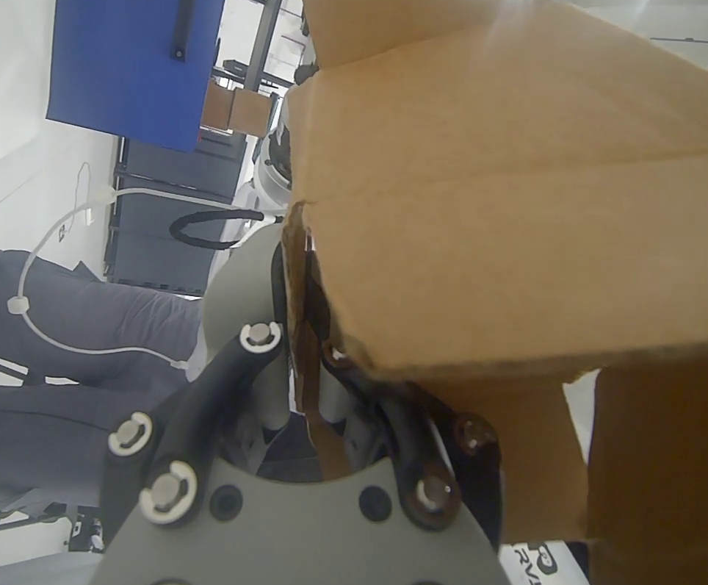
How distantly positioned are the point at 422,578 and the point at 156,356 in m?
0.713

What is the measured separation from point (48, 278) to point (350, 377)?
30.35 inches

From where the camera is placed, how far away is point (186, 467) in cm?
6.1

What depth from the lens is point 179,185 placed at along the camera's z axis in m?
3.908

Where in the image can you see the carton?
(510, 203)

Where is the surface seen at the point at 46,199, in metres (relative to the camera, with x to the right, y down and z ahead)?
(-2.055, -0.609, 2.016)

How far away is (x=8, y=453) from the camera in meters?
0.462

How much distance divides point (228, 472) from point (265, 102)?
76.6 centimetres

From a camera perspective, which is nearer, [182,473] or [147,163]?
[182,473]

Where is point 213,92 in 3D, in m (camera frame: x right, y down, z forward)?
(-0.275, -0.394, 0.630)

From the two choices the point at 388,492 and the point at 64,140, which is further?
the point at 64,140

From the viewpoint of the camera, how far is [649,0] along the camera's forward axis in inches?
147.00

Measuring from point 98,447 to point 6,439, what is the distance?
0.134 metres

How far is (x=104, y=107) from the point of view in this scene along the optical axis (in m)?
0.434

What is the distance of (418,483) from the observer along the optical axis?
0.066 m

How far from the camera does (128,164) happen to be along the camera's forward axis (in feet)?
11.924

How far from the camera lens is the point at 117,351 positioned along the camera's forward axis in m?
0.617
